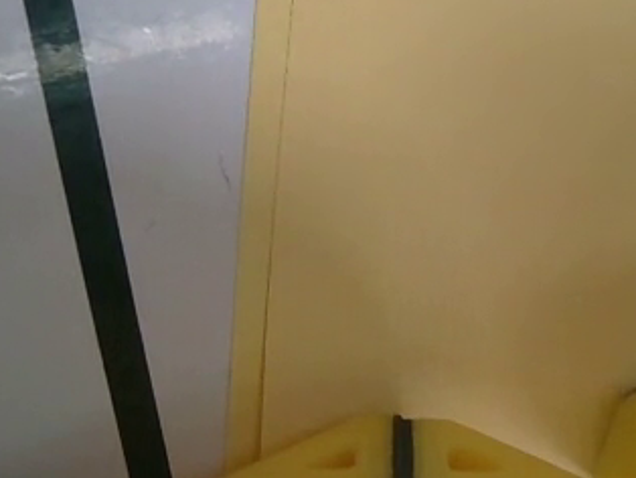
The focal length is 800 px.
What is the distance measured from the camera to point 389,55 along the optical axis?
8.8 centimetres

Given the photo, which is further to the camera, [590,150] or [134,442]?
[590,150]

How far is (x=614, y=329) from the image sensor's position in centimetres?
11.9

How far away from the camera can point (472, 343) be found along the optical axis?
4.08 inches

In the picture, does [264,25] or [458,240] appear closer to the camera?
[264,25]

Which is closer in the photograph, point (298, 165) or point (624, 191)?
point (298, 165)

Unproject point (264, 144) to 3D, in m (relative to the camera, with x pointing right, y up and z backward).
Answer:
(-0.005, 0.010, -0.081)

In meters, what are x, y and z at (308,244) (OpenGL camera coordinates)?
(-0.001, 0.000, -0.086)

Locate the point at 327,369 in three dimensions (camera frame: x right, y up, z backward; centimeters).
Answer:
(0.1, -1.4, -9.1)

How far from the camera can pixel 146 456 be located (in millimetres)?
80

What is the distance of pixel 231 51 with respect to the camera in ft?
0.25

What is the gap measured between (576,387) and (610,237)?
23mm

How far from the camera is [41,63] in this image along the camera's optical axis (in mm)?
67

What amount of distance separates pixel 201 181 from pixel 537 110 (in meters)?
0.05

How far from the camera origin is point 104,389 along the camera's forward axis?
0.08 m

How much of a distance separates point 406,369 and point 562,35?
47mm

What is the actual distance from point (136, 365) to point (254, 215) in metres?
0.02

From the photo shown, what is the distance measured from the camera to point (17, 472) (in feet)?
0.24

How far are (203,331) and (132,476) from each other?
0.01 m

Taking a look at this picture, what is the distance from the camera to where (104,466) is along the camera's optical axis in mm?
77

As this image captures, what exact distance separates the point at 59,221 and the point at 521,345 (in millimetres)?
65
